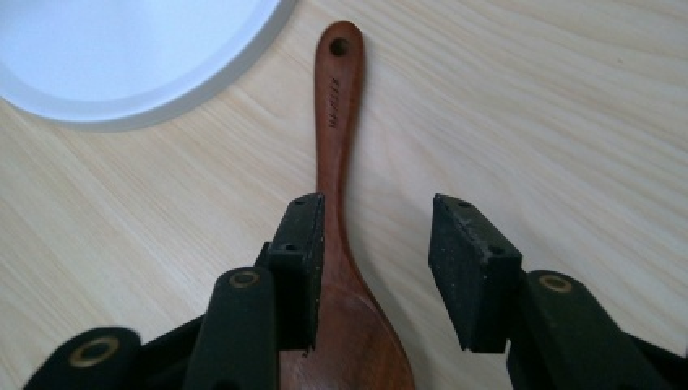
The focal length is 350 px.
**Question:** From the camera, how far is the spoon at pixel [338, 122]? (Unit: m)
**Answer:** 0.159 m

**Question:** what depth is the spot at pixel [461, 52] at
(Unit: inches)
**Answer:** 6.7 in

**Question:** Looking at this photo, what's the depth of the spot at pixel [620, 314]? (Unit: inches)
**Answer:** 5.4 in

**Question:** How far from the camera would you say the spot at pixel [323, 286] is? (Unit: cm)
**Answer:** 14.5 cm

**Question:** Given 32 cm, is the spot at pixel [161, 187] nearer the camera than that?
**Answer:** Yes

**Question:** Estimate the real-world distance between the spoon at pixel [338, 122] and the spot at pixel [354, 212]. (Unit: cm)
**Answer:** 4.1 cm

